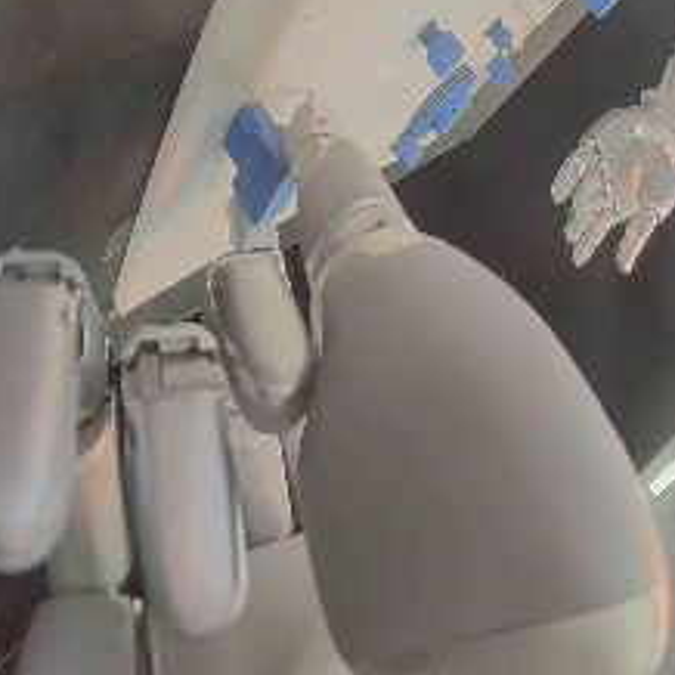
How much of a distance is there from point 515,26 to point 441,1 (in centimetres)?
21.8

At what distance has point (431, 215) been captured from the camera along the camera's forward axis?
105.5 centimetres

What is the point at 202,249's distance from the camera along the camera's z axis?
7.74 inches

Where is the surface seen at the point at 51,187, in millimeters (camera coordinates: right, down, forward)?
(-74, -29, 89)

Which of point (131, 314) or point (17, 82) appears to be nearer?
point (17, 82)

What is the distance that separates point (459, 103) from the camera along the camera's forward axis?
10.91 inches

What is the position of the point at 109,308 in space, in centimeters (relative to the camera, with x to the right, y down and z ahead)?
(-10.3, -0.9, 17.4)

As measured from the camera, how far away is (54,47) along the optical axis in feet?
0.197

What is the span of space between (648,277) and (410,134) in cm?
108.7

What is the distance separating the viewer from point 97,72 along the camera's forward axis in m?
0.073

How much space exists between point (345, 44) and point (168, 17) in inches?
2.08

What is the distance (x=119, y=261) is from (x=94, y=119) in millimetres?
73

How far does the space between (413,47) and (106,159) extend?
115 millimetres

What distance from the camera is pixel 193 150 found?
0.395 ft

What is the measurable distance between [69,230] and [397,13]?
113 mm

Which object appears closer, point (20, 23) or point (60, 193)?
point (20, 23)

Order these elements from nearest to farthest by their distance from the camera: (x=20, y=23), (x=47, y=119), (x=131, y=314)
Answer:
1. (x=20, y=23)
2. (x=47, y=119)
3. (x=131, y=314)

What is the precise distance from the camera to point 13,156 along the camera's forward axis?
0.235 feet

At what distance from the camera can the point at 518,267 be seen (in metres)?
1.052

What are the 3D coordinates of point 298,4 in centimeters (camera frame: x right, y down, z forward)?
(-0.9, -5.7, 7.8)

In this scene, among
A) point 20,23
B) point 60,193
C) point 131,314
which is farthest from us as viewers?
point 131,314

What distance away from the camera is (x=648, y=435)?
3.631 ft
